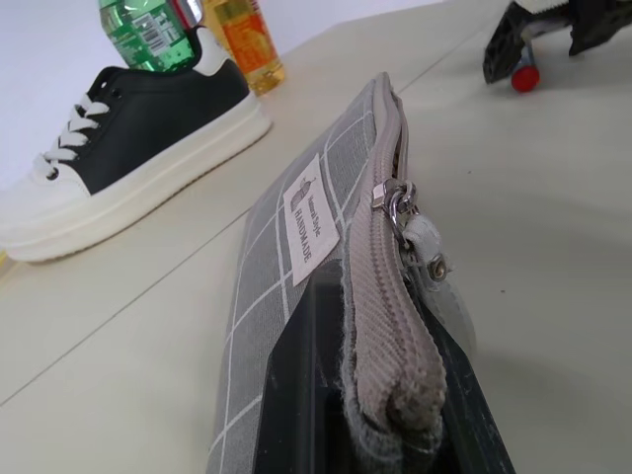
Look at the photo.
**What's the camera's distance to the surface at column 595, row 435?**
About 0.108 m.

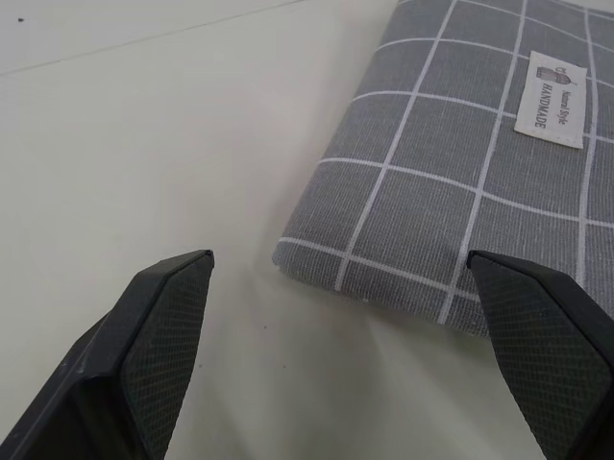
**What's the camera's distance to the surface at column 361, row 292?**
About 0.117 m.

